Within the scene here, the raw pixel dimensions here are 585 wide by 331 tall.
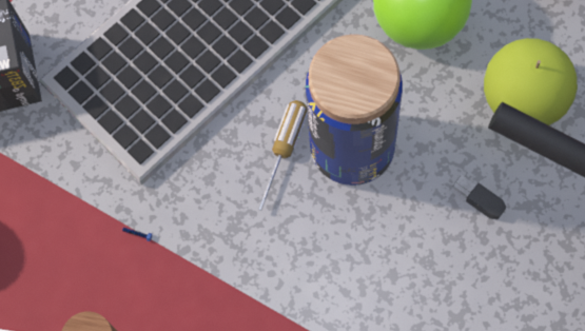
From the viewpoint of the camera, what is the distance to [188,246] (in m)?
0.924

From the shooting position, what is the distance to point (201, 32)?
967mm

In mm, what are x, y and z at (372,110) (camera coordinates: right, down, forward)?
(56, -39, 792)

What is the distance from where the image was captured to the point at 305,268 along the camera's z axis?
914mm

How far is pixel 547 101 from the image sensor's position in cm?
88.9

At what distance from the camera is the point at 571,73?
898 mm

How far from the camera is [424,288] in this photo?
90.5cm

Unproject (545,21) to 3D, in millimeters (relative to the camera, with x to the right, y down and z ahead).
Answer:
(217, -124, 976)

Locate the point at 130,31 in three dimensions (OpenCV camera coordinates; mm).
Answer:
(-140, -116, 974)

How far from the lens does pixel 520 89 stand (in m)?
0.889

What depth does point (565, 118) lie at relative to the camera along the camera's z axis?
0.946m

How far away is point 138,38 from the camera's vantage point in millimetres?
970
